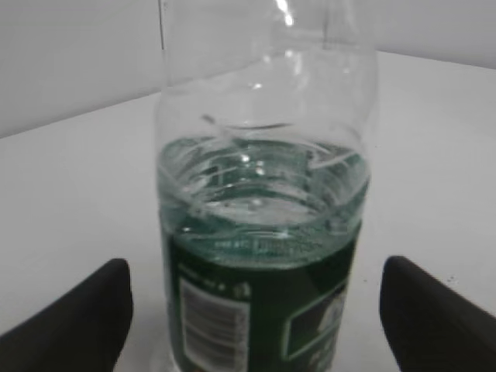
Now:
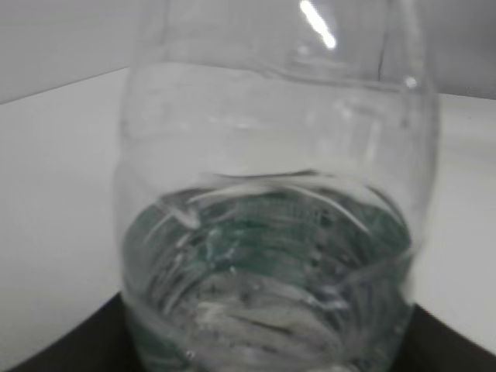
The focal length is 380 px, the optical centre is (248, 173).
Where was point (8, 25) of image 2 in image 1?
[209, 14]
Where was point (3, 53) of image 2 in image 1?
[203, 38]
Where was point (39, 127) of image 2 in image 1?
[232, 103]
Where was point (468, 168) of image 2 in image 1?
out of view
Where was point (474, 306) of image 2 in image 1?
out of view
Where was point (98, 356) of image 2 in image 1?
on the gripper
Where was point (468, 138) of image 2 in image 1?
out of view
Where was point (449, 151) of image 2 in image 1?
out of view
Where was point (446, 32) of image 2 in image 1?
out of view
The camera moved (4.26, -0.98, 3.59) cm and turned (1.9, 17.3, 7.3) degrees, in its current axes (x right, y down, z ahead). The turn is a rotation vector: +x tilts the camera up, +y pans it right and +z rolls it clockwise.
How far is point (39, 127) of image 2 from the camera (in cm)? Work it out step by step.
In image 1: (232, 103)
Lens distortion: small
With the camera's turn undone = (232, 103) rotated by (-1.9, -17.3, -7.3) degrees = (104, 122)
Disparity in x = 104 - 39 = 65 px
Pixels from centre = 104 - 248 = -144 px
Depth = (focal length * move right - pixels from centre * move ahead) / disparity = (380 * 4.26 - (-144) * 3.59) / 65 = (1618.8 - (-516.96)) / 65 = 2135.76 / 65 = 32.9 cm
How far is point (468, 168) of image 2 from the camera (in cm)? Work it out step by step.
In image 1: out of view, so can't triangulate
Estimated depth: about 34.3 cm
